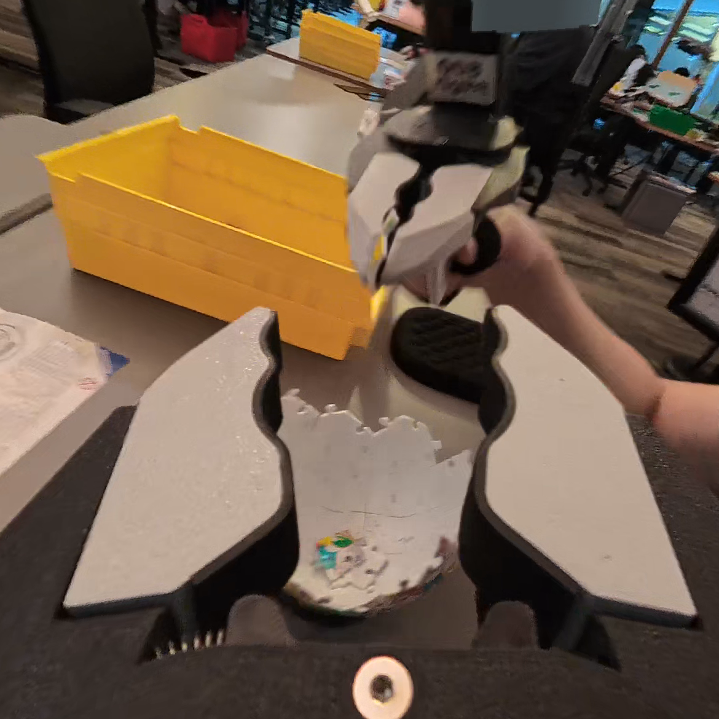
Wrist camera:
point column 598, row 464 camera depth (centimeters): 7.9
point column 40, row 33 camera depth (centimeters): 104.6
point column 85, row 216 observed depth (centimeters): 42.6
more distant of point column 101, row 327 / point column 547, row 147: point column 547, row 147
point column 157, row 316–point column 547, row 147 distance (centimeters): 189.7
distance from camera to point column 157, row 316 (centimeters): 45.1
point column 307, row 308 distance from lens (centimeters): 43.3
